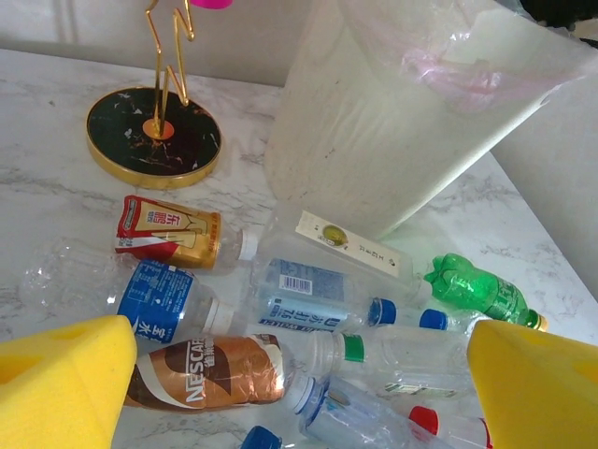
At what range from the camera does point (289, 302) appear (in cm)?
33.5

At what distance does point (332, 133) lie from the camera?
35.5 cm

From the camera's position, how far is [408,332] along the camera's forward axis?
36.3cm

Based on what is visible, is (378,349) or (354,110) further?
(378,349)

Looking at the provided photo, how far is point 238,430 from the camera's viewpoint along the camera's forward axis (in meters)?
0.310

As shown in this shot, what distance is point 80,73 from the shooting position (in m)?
0.473

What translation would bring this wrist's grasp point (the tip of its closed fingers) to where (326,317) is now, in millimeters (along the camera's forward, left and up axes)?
(253, -26, -60)

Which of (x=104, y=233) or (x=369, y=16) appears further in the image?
(x=104, y=233)

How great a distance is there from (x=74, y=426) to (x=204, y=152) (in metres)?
0.400

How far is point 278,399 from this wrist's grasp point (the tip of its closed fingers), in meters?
0.235

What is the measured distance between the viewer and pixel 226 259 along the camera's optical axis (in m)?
0.367

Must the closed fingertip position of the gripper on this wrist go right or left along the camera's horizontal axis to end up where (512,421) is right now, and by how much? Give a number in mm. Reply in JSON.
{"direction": "right", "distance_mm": 45}

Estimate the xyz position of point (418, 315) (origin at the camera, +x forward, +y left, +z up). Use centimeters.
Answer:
(43.5, -14.4, -11.1)

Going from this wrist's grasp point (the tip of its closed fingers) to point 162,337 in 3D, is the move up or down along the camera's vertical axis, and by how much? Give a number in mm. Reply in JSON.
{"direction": "down", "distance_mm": 62}

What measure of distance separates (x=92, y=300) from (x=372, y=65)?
1.030 ft

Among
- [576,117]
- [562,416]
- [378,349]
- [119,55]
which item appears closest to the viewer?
[562,416]

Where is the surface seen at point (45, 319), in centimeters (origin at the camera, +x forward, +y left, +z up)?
(30.5, 21.2, -8.1)

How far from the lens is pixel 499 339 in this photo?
0.082m

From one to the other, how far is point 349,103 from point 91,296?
11.40 inches

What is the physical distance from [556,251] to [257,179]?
1.793 ft

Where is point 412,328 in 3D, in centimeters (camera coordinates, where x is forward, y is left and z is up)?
(37.1, -11.7, -10.8)

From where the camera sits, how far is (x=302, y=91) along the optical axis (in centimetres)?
36.8

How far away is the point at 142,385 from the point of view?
26.6 centimetres

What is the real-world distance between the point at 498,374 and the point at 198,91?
54.3 cm

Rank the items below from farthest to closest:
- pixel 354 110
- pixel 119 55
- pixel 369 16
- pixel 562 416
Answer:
pixel 119 55
pixel 354 110
pixel 369 16
pixel 562 416

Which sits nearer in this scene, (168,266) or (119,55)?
(168,266)

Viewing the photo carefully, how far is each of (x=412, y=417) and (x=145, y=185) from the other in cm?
37.2
